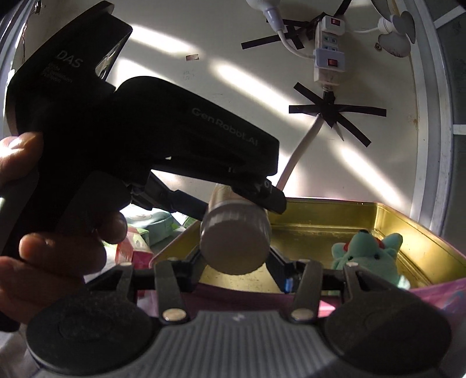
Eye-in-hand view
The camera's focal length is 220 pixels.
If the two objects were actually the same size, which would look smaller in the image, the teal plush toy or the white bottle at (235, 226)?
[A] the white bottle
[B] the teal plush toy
[B] the teal plush toy
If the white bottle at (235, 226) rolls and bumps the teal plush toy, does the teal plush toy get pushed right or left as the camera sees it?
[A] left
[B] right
[B] right
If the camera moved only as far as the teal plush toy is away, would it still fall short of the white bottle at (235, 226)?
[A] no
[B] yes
[A] no
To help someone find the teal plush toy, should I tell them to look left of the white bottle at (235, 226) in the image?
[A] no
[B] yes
[A] no
